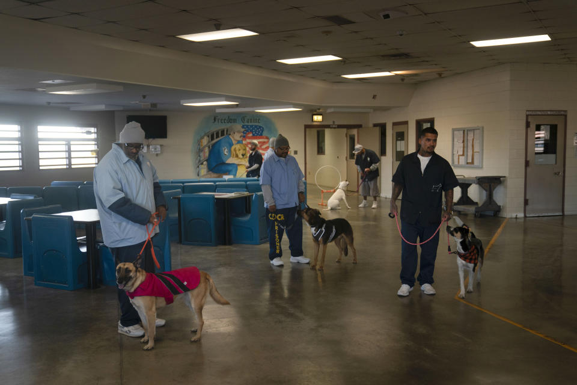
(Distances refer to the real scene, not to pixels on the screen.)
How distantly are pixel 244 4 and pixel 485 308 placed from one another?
14.3ft

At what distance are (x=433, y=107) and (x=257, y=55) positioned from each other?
5.84m

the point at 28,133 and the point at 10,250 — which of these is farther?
the point at 28,133

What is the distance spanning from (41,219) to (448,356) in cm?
447

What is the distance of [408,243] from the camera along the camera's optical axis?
520cm

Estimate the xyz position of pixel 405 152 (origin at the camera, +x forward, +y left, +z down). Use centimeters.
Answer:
(1470, -339, -116)

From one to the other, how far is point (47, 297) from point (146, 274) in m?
2.13

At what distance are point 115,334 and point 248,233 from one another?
398 cm

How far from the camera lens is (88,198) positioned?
9.12 m

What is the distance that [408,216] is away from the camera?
509 cm

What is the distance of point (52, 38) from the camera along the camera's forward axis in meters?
7.22

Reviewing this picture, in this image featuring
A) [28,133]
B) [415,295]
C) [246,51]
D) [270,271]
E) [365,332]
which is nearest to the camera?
[365,332]

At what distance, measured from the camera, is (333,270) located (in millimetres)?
6406

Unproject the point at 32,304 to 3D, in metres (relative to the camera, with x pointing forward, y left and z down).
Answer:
(5.11, 2.58, 1.13)

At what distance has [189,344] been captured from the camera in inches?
159

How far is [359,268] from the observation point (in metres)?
6.50

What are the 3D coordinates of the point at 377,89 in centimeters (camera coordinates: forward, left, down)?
(1423, -249, -290)

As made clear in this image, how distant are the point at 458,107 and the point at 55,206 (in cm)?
953

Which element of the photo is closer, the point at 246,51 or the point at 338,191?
the point at 246,51

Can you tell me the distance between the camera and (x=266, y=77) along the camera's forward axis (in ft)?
38.2

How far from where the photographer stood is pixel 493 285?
18.5 feet

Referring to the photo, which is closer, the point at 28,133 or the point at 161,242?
the point at 161,242

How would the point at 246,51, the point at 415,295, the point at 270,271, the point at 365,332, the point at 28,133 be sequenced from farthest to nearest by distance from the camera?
the point at 28,133 > the point at 246,51 > the point at 270,271 > the point at 415,295 > the point at 365,332
